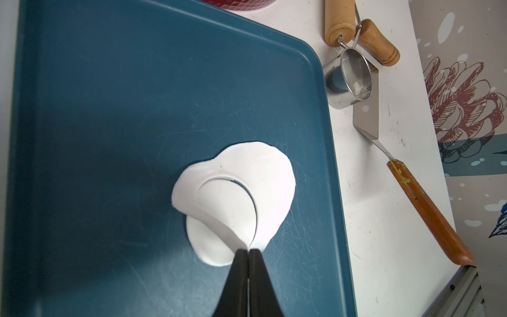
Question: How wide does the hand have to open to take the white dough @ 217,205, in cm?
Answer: I'd put it at 11.3cm.

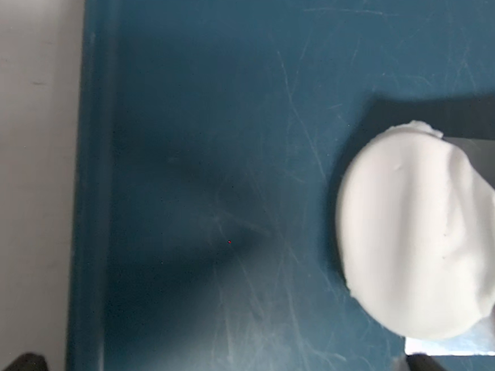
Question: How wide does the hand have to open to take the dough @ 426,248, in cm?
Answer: I'd put it at 6.3cm.

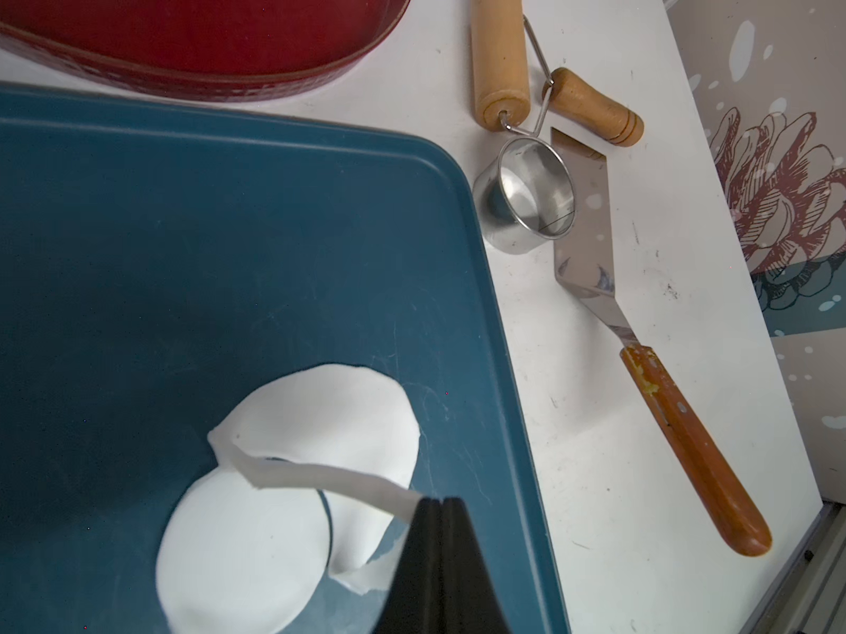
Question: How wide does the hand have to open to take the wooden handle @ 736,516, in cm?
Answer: I'd put it at 2.3cm.

